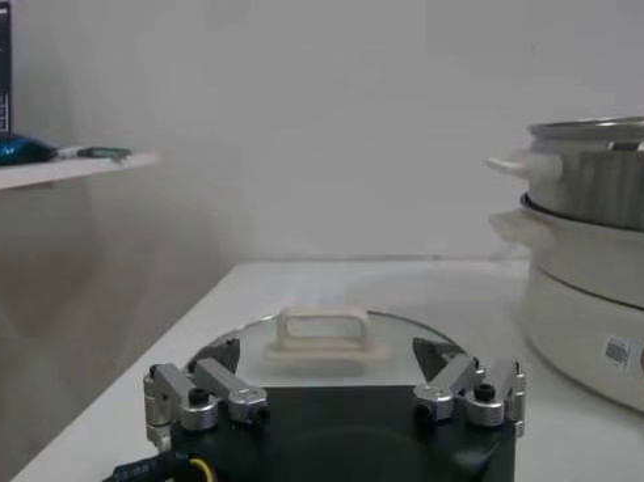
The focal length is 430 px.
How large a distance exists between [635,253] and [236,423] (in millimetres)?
302

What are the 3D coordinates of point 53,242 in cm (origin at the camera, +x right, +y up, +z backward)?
(-53.7, -0.4, -83.4)

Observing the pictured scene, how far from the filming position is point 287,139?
0.724 metres

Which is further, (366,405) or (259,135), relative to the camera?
(259,135)

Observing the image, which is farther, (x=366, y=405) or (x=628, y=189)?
(x=628, y=189)

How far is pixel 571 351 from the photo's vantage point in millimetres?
368

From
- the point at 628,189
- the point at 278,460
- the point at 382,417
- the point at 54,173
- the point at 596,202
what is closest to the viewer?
the point at 278,460

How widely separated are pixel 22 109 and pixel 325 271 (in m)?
0.638

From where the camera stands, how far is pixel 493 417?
15.2 cm

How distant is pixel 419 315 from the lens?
0.536 metres

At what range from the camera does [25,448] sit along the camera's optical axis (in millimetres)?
979

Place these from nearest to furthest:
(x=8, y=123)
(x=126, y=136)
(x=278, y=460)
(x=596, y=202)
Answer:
1. (x=278, y=460)
2. (x=596, y=202)
3. (x=8, y=123)
4. (x=126, y=136)

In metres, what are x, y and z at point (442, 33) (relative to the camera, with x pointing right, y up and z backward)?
(0.181, 0.312, -0.654)

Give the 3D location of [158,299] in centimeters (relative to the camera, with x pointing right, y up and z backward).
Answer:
(-32.3, -11.5, -83.2)

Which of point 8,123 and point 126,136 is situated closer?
point 8,123

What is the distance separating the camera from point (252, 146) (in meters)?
0.735

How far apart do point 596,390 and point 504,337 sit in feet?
0.393

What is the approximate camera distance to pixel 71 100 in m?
0.758

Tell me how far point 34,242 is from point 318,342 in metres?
0.727

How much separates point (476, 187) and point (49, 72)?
771 mm

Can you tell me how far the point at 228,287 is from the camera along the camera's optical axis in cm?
66.3

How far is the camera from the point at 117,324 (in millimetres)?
859
